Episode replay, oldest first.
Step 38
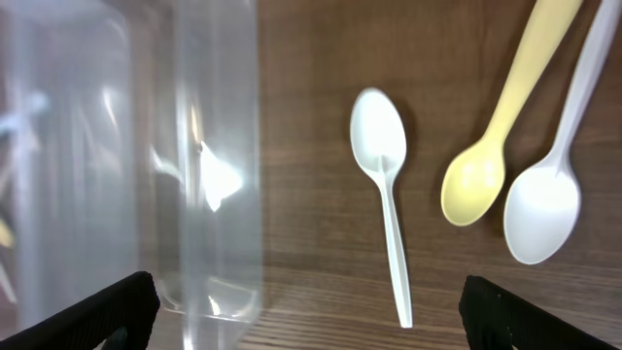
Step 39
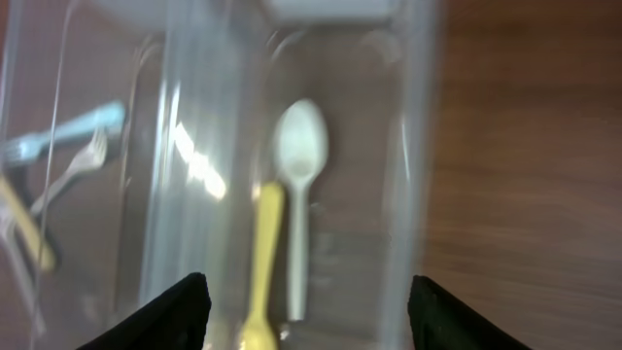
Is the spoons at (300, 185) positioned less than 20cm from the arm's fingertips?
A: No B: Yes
B: Yes
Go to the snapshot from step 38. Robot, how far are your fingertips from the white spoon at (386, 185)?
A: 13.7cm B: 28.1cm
A: 13.7cm
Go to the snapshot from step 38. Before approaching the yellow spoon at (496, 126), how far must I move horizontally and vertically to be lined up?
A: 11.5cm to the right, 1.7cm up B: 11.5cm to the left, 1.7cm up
A: 11.5cm to the right, 1.7cm up
